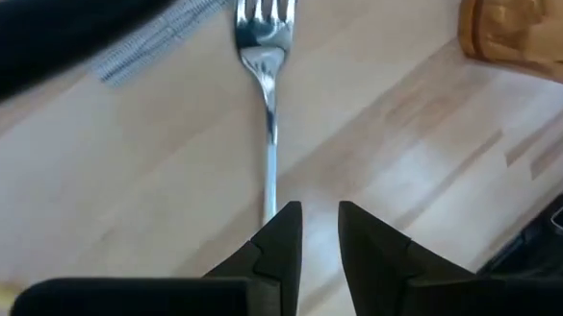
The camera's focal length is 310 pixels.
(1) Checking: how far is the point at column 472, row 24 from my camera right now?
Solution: 17.7 centimetres
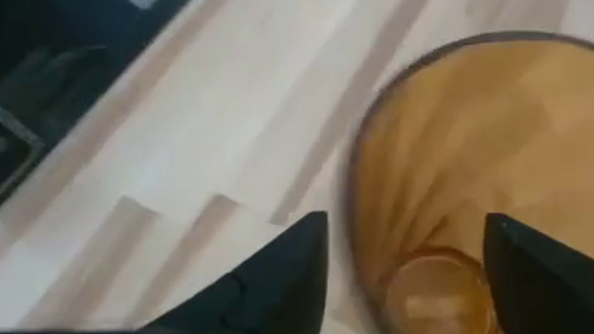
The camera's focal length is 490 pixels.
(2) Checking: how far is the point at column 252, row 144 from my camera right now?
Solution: 28.0 centimetres
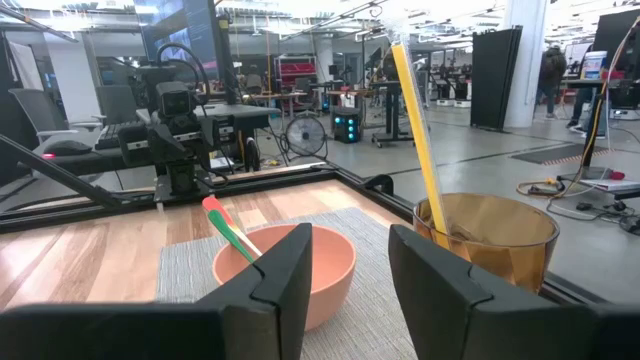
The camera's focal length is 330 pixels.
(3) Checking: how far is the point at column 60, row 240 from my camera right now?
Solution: 51.1 centimetres
